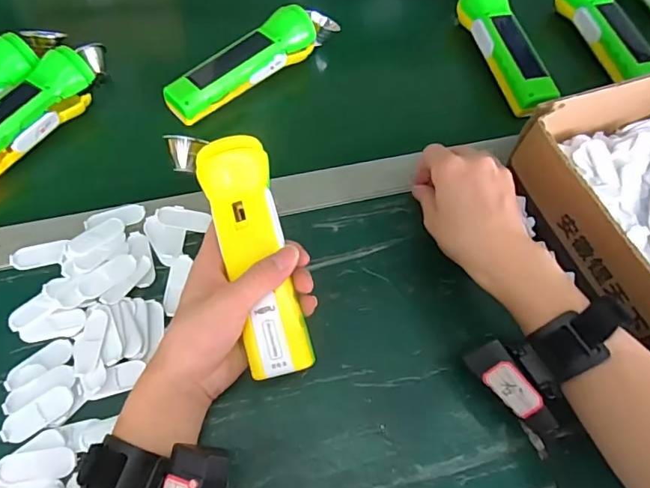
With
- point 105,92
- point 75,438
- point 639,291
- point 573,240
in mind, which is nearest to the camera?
point 75,438

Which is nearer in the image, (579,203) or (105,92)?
(579,203)

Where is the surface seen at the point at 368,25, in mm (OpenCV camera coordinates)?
(85, -442, 979)

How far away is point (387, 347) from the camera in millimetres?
384

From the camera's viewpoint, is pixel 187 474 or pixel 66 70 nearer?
pixel 187 474

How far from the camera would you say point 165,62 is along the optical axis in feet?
2.384

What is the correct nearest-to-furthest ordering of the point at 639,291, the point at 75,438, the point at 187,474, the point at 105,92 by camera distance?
1. the point at 187,474
2. the point at 75,438
3. the point at 639,291
4. the point at 105,92

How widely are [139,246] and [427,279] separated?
24.7 cm

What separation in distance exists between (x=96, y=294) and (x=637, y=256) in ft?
1.313

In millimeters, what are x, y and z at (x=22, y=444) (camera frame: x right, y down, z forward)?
(-206, 137, 301)

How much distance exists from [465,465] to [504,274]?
0.140m

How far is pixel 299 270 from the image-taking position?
0.326 meters

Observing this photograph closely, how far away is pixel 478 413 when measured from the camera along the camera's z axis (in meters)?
0.371

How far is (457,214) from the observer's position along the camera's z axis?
0.371 metres

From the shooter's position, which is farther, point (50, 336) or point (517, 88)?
point (517, 88)

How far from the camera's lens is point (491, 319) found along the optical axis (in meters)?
0.406

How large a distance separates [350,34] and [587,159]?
2.184ft

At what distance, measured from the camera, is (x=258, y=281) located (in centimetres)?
29.2

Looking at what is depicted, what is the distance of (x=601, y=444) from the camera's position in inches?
12.84

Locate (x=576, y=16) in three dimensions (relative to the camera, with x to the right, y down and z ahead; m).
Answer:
(0.298, -0.272, 0.604)

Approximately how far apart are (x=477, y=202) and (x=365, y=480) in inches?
8.52

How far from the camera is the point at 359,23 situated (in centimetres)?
97.4

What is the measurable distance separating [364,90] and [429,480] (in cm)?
86.1
